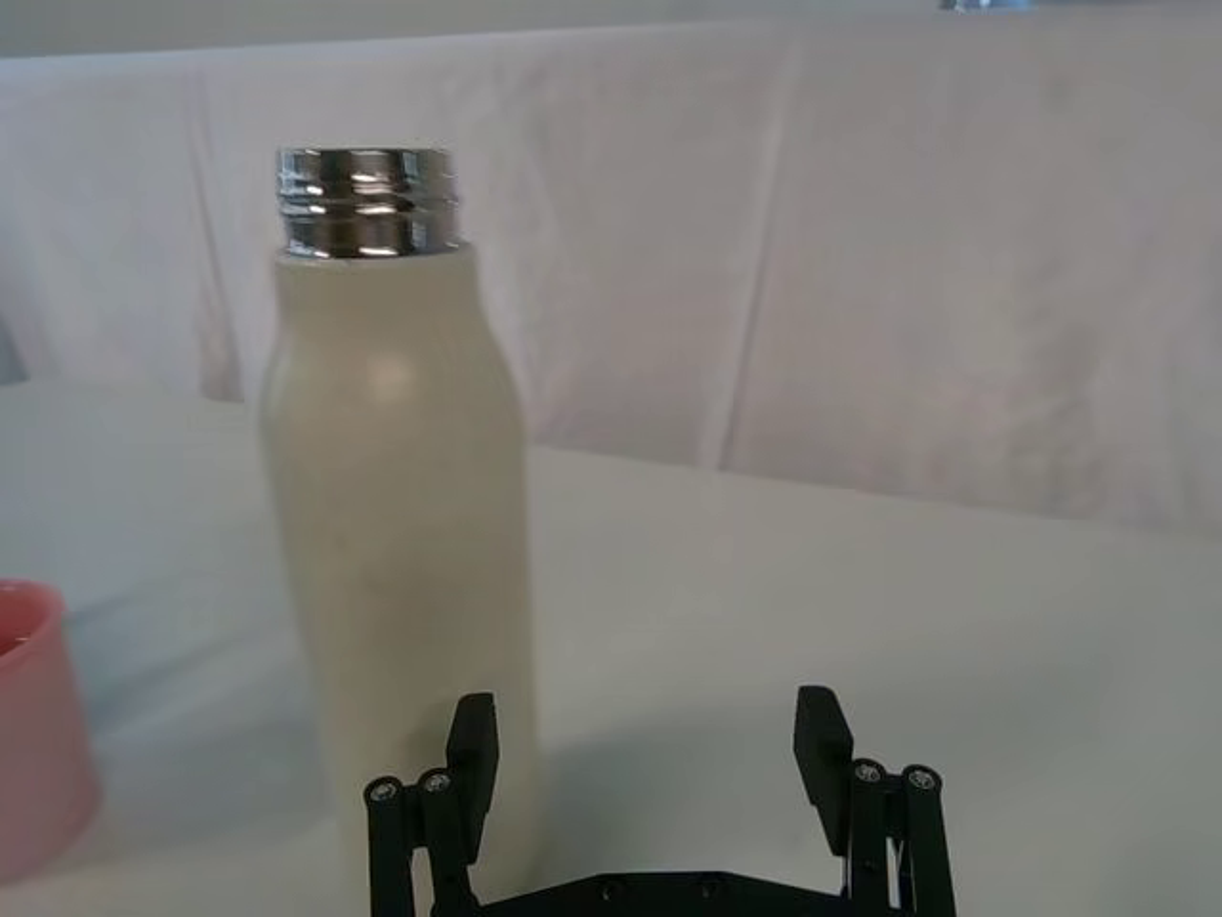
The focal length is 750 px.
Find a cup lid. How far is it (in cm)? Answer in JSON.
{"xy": [35, 725], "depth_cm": 23.6}
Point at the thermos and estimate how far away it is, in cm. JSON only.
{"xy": [390, 518], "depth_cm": 18.7}
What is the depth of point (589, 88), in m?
0.545
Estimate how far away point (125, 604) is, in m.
0.402
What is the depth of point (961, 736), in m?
0.317
